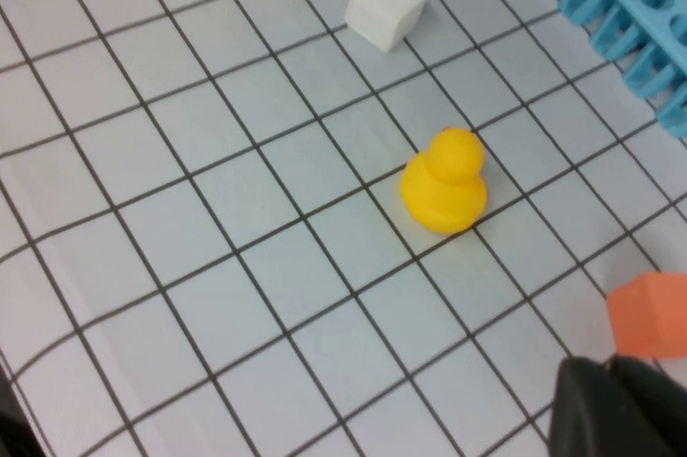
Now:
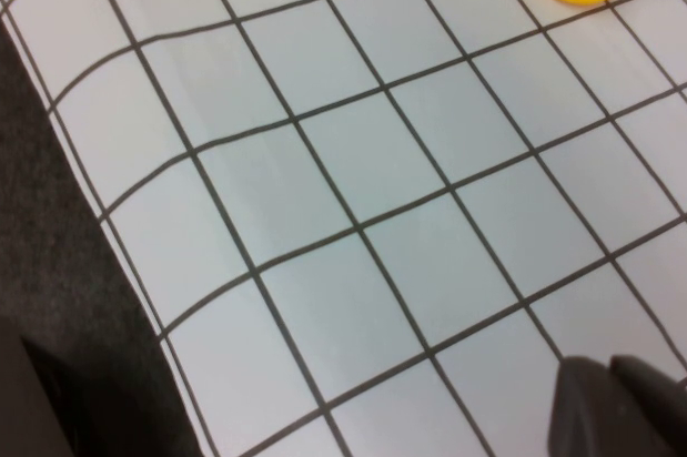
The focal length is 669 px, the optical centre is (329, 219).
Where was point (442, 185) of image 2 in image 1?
[335, 420]
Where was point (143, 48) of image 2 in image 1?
[86, 330]
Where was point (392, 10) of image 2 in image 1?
[291, 259]
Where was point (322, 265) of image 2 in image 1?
out of view
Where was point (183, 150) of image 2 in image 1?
[122, 422]
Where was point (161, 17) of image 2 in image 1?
[99, 298]
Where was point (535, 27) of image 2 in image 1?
[410, 257]
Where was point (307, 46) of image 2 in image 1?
[222, 304]
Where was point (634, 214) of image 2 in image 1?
[490, 423]
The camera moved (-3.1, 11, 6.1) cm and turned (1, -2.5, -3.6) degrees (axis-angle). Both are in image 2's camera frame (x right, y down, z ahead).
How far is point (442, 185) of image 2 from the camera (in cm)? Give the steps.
In image 1: (335, 420)
Lens distortion: small
Corrected for the turn = (335, 420) rotated by (-1, 2.5, 3.6) degrees = (351, 434)
Disparity in y = 434 − 185 = 249 px
Pixels from centre = 434 − 219 = 215 px
Depth = (focal length × move down − pixels from centre × move ahead) ÷ disparity = (669 × 11 − 215 × 6.1) ÷ 249 = (7359 − 1311.5) ÷ 249 = 6047.5 ÷ 249 = 24.3 cm
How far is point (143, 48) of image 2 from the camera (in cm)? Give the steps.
In image 1: (86, 330)
Lens distortion: small
Corrected for the turn = (86, 330) rotated by (-1, 2.5, 3.6) degrees = (111, 326)
Disparity in y = 326 − 48 = 278 px
Pixels from centre = 326 − 219 = 107 px
Depth = (focal length × move down − pixels from centre × move ahead) ÷ disparity = (669 × 11 − 107 × 6.1) ÷ 278 = (7359 − 652.7) ÷ 278 = 6706.3 ÷ 278 = 24.1 cm
